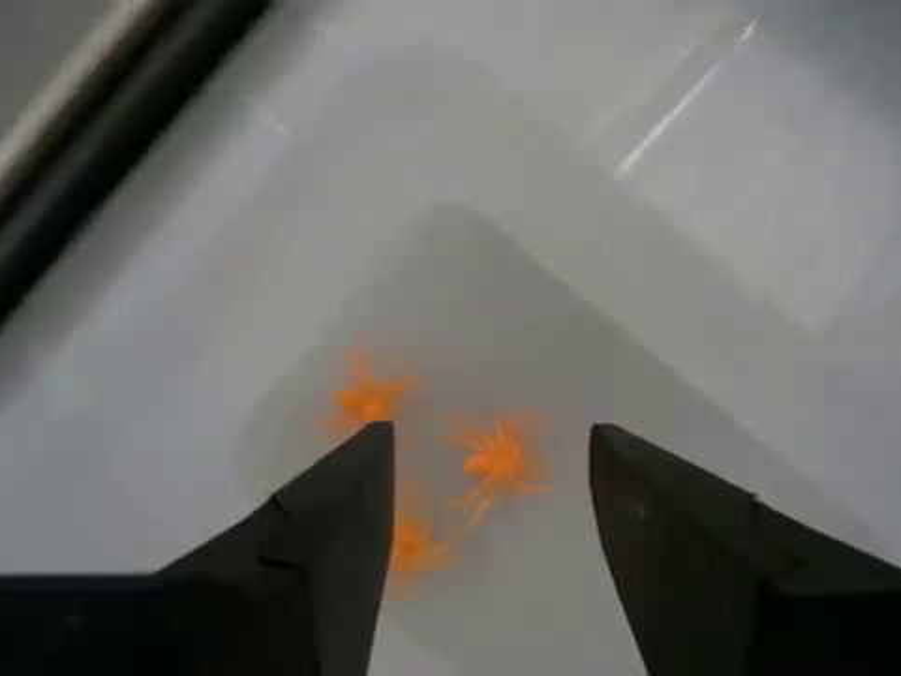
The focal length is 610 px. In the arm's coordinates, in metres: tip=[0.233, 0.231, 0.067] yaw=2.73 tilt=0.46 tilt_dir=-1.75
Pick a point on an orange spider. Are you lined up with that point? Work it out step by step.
Orange spider: pixel (502, 460)
Spot straight below the gripper: (501, 432)
Gap right in the image ~ 0.000 m
Gap up in the image ~ -0.009 m
Image right, in the arm's axes = (cos(yaw), sin(yaw)) = (cos(2.73), sin(2.73)) = (-0.916, 0.400)
Image up, in the arm's axes = (-sin(yaw), cos(yaw)) = (-0.400, -0.916)
Move = gap right * image right + gap up * image up = 0.000 * (-0.916, 0.400) + (-0.009) * (-0.400, -0.916) = (0.004, 0.008) m
Goal = tip + move = (0.233, 0.231) + (0.004, 0.008) = (0.237, 0.239) m
Length of the move = sqrt(0.004**2 + 0.008**2) = 0.009 m
Lined up (within 0.02 m)? 0.009 < 0.02, so yes
